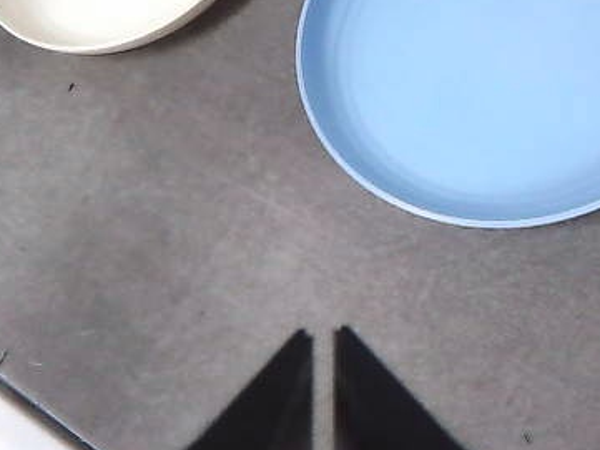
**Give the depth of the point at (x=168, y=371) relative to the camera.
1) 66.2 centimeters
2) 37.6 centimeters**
2

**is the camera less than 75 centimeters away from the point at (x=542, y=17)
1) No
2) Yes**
2

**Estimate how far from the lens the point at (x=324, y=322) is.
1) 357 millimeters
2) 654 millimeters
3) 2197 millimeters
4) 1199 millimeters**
1

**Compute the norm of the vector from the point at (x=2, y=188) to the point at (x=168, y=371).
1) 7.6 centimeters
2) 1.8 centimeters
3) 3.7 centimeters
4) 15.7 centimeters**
4

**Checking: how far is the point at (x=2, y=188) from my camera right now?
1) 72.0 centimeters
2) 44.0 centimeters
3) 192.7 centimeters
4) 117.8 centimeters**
2

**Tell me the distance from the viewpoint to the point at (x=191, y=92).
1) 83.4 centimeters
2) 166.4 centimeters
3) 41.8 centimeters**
3

